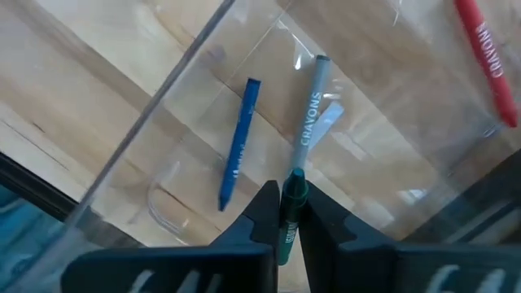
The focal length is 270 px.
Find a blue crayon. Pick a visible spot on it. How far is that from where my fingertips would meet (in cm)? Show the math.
Where the fingertips would meet: pixel (291, 193), depth ≈ 10.9 cm
Blue crayon: pixel (237, 146), depth ≈ 16.4 cm
Ahead = object depth − fingertip depth = 16.4 − 10.9 = 5.5 cm
Right of the fingertips ≈ -2.8 cm
Down from the fingertips ≈ -1.9 cm
Total distance = √(ahead² + right² + down²) = √(5.5² + (-2.8)² + (-1.9)²) = 6.5 cm
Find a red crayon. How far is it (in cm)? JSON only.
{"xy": [488, 49], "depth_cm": 14.5}
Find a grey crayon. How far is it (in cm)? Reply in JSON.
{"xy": [312, 106], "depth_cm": 15.7}
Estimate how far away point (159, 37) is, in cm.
14.9
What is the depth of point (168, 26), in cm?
14.7
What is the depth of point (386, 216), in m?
0.189
